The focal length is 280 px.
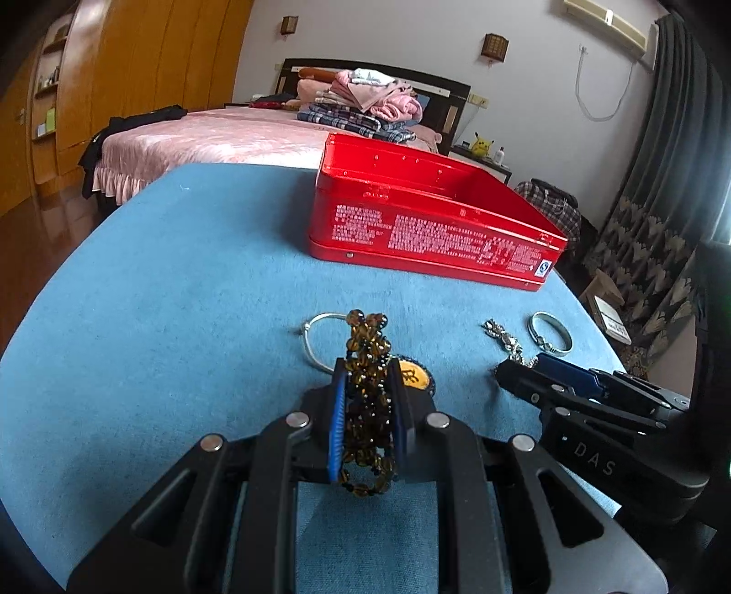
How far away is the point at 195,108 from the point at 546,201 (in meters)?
3.66

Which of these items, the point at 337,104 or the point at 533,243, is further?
the point at 337,104

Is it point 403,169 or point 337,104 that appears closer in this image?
point 403,169

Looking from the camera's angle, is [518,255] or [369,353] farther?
[518,255]

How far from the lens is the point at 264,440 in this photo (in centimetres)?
6.4

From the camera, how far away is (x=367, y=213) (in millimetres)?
190

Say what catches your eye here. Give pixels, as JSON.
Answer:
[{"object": "brown bead bracelet", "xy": [368, 364]}]

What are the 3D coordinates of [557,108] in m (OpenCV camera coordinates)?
(1.511, -1.529, 1.447)

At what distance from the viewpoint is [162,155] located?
0.61 metres

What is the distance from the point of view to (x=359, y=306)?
183 mm

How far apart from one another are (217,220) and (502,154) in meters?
2.02

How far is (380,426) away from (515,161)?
2.45m

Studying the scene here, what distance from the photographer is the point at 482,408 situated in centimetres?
14.1

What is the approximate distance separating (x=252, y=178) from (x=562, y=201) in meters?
2.16

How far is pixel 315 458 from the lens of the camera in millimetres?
63

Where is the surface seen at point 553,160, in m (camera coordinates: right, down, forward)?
(1.512, -1.135, 1.709)

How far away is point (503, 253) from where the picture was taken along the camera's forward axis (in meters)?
0.22

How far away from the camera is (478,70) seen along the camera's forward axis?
157.0 cm
